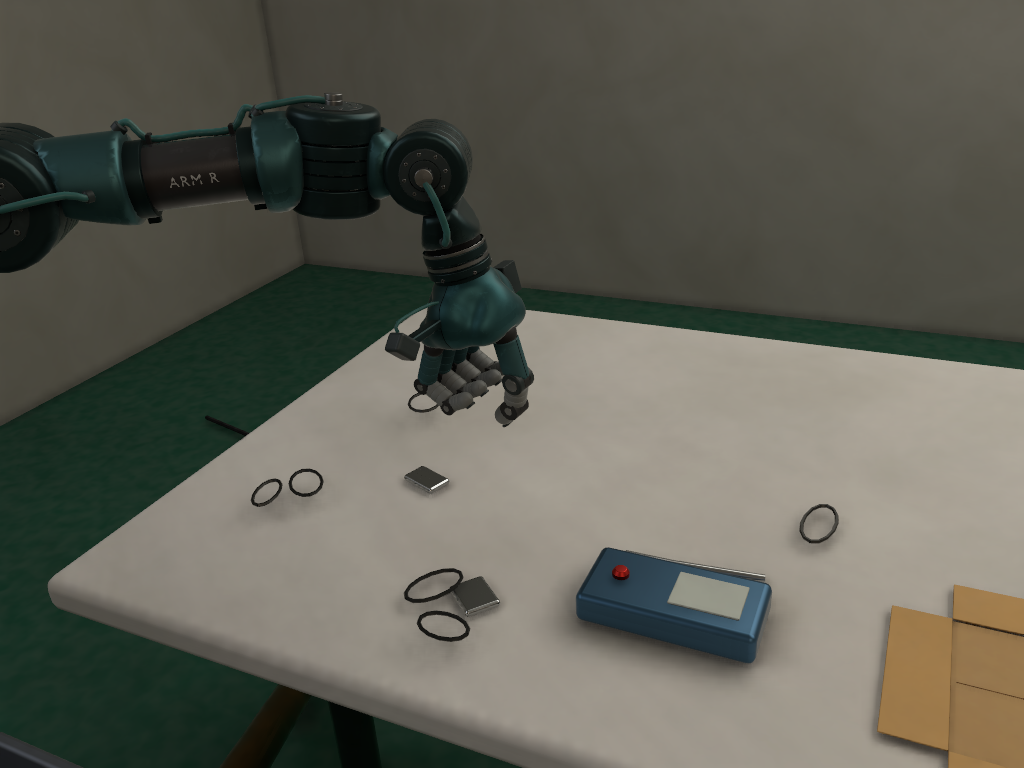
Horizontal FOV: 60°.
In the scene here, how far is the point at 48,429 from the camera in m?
2.883

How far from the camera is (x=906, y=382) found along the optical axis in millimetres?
1323

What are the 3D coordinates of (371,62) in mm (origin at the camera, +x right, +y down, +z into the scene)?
(-573, -1312, 3640)

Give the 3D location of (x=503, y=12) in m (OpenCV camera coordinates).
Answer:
(-0.032, -1.383, 3.320)

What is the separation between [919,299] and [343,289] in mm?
2305

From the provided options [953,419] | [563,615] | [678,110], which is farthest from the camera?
[678,110]

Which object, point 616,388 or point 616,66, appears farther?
point 616,66

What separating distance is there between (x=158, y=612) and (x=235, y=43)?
3.227 m

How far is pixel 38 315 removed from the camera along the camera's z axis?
9.817 ft

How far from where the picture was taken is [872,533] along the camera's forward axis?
3.299ft

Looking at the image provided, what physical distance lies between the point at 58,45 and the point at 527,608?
2.830 metres

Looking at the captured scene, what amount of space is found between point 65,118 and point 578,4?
71.08 inches

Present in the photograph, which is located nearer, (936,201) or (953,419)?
(953,419)

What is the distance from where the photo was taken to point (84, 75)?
3.021 meters

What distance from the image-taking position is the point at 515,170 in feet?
11.742

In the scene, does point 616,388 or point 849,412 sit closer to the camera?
point 849,412

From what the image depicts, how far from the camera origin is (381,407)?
52.89 inches

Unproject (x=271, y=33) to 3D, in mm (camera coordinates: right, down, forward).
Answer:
(-1019, -1485, 3778)

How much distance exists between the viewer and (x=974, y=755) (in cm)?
73.1

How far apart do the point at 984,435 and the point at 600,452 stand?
1.663 ft

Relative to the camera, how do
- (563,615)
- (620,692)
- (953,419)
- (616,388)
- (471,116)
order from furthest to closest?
(471,116) → (616,388) → (953,419) → (563,615) → (620,692)

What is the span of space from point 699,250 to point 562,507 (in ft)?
8.189

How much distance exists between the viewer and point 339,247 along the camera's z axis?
412.1 centimetres
